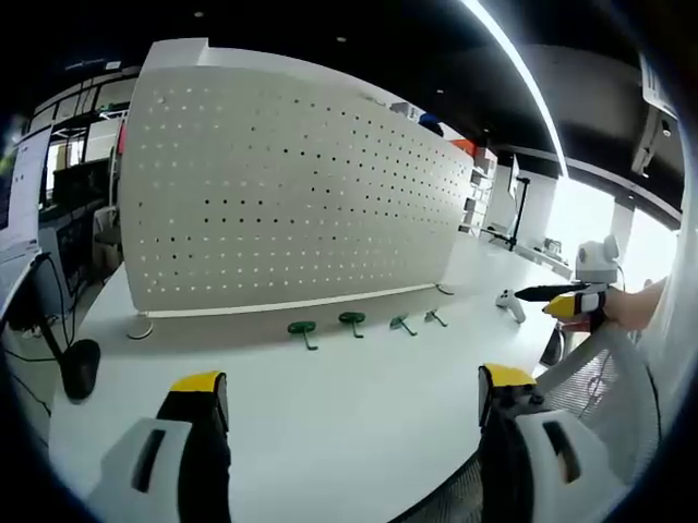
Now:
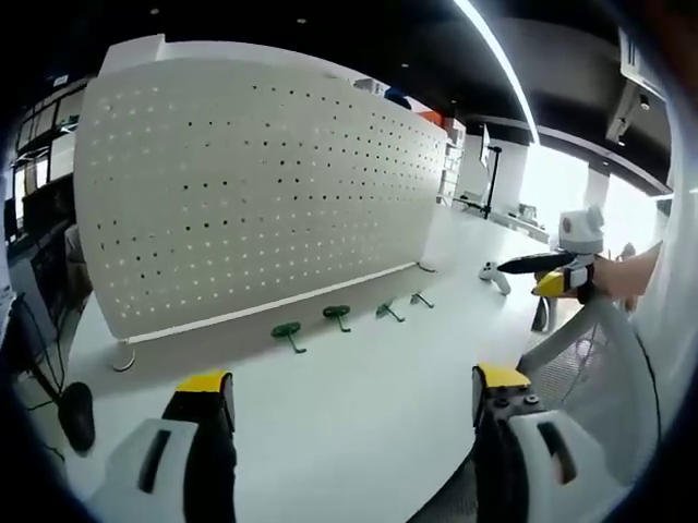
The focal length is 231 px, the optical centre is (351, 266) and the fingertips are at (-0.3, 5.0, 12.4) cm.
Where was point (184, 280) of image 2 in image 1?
[213, 267]
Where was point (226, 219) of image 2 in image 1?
[259, 217]
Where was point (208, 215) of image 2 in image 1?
[243, 211]
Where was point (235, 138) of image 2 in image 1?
[274, 145]
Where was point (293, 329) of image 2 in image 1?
[308, 327]
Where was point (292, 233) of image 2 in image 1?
[319, 239]
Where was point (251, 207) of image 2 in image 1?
[283, 210]
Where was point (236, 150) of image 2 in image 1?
[274, 156]
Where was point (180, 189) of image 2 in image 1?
[218, 183]
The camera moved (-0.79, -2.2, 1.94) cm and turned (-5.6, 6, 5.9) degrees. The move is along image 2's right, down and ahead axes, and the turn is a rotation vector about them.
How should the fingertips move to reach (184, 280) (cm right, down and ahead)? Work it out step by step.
Same point in image 1: (213, 267)
Lens distortion: large, but it has little effect on this depth
Corrected for the turn = (213, 267) rotated by (5.6, -6, -5.9) degrees = (177, 260)
Shift in y = 260 - 280 = -20 px
Pixels from centre = 260 - 266 = -6 px
Depth = (focal length · move down - pixels from centre · move ahead) / shift = (231 · (-2.2) - (-6) · 1.94) / (-20) = (-508.2 - (-11.64)) / (-20) = -496.56 / (-20) = 24.8 cm
Right of the camera ≈ -22.2 cm
Down from the camera ≈ 1.9 cm
From the fingertips = (right, down, depth) - fingertips = (-22.2, 1.9, 24.8) - (-0.3, 5.0, 12.4) = (-21.9, -3.1, 12.4) cm
If I closed now, would that point be between the fingertips? no
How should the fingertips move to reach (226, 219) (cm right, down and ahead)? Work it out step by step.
Same point in image 1: (259, 217)
Lens distortion: too large to triangulate
Depth by eye ≈ 26.4 cm
Right of the camera ≈ -16.3 cm
Down from the camera ≈ -6.0 cm
From the fingertips = (right, down, depth) - fingertips = (-16.3, -6.0, 26.4) - (-0.3, 5.0, 12.4) = (-16.0, -11.0, 14.0) cm
If I closed now, would that point be between the fingertips? no
